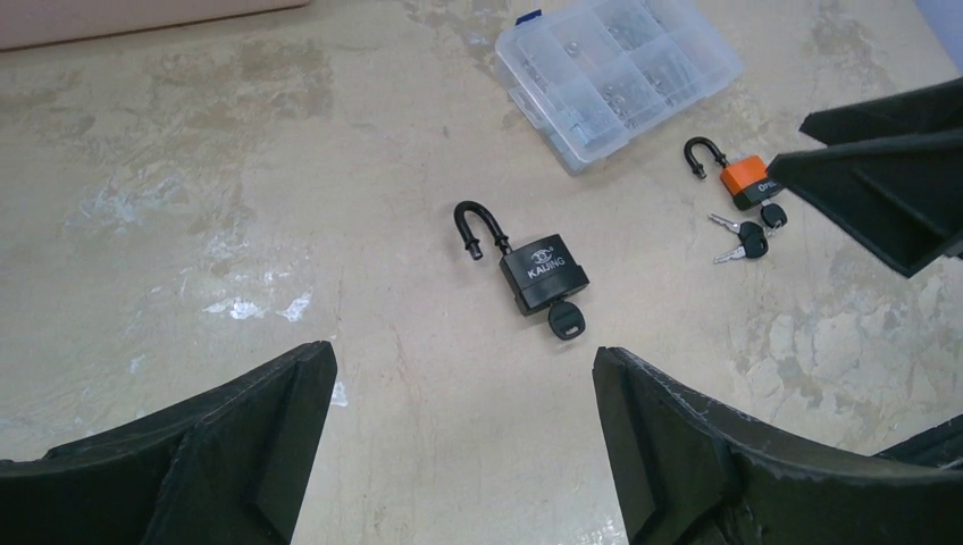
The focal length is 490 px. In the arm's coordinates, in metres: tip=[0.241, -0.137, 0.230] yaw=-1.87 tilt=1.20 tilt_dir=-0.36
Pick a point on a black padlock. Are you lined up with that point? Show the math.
Black padlock: pixel (543, 273)
Going straight down, the gripper lands at: (426, 412)
Offset right in the picture ≈ 0.083 m
Offset up in the picture ≈ 0.101 m
Picture right, in the arm's axes = (cos(yaw), sin(yaw)) = (cos(-1.87), sin(-1.87)) = (-0.295, -0.956)
Picture up, in the arm's axes = (-sin(yaw), cos(yaw)) = (0.956, -0.295)
Move = offset right × picture right + offset up × picture up = 0.083 × (-0.295, -0.956) + 0.101 × (0.956, -0.295) = (0.072, -0.109) m
Goal = tip + move = (0.241, -0.137) + (0.072, -0.109) = (0.313, -0.246) m
Length of the move = √(0.072² + (-0.109)²) = 0.131 m
Lined up (within 0.02 m)? 0.131 ≥ 0.02, so no
